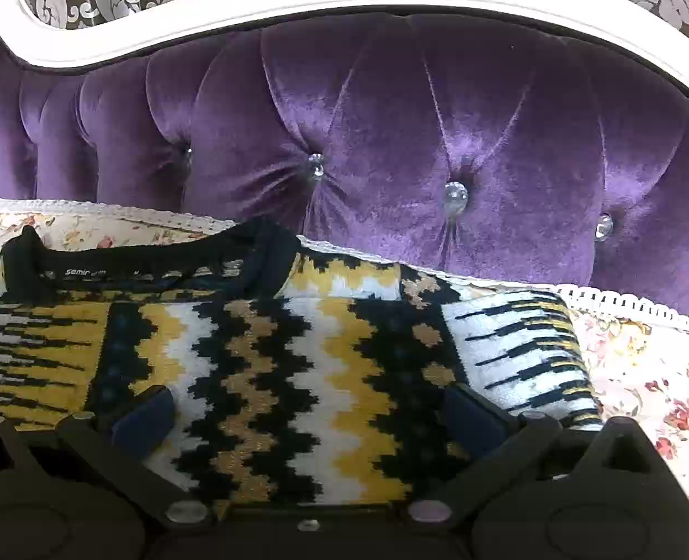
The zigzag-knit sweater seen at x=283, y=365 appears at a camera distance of 13.9 centimeters.
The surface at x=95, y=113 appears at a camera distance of 26.7 centimeters.
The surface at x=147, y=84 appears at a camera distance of 24.6 centimeters.
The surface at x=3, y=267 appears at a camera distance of 19.4 centimeters.
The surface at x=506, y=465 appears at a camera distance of 6.7 centimeters.
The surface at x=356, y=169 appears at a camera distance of 22.8 centimeters.
